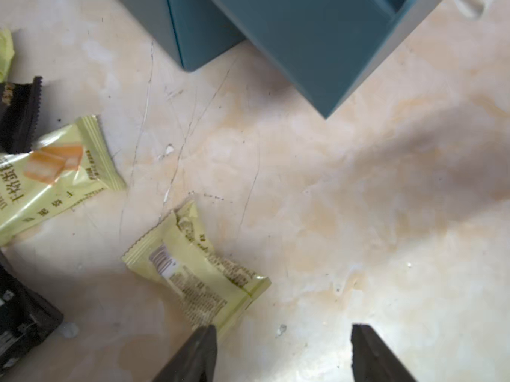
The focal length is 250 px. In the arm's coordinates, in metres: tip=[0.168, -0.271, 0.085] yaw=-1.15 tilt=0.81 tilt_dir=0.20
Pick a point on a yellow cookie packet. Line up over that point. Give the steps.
Yellow cookie packet: pixel (4, 194)
Spot straight below the gripper: (255, 315)
Offset right in the image: about -0.148 m
Offset up in the image: about 0.063 m
Image right, in the arm's axes = (cos(yaw), sin(yaw)) = (cos(-1.15), sin(-1.15)) = (0.408, -0.913)
Image up, in the arm's axes = (-sin(yaw), cos(yaw)) = (0.913, 0.408)
Move = offset right * image right + offset up * image up = -0.148 * (0.408, -0.913) + 0.063 * (0.913, 0.408) = (-0.003, 0.161) m
Goal = tip + move = (0.168, -0.271) + (-0.003, 0.161) = (0.165, -0.110) m
Distance to move = sqrt((-0.003)^2 + 0.161^2) = 0.161 m
Lined up before moving (within 0.02 m)? 0.161 >= 0.02, so no
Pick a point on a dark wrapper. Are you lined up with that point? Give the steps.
Dark wrapper: pixel (1, 107)
Spot straight below the gripper: (255, 315)
Offset right in the image: about -0.156 m
Offset up in the image: about 0.110 m
Image right, in the arm's axes = (cos(yaw), sin(yaw)) = (cos(-1.15), sin(-1.15)) = (0.408, -0.913)
Image up, in the arm's axes = (-sin(yaw), cos(yaw)) = (0.913, 0.408)
Move = offset right * image right + offset up * image up = -0.156 * (0.408, -0.913) + 0.110 * (0.913, 0.408) = (0.037, 0.187) m
Goal = tip + move = (0.168, -0.271) + (0.037, 0.187) = (0.205, -0.084) m
Distance to move = sqrt(0.037^2 + 0.187^2) = 0.191 m
Lined up (within 0.02 m)? 0.191 >= 0.02, so no
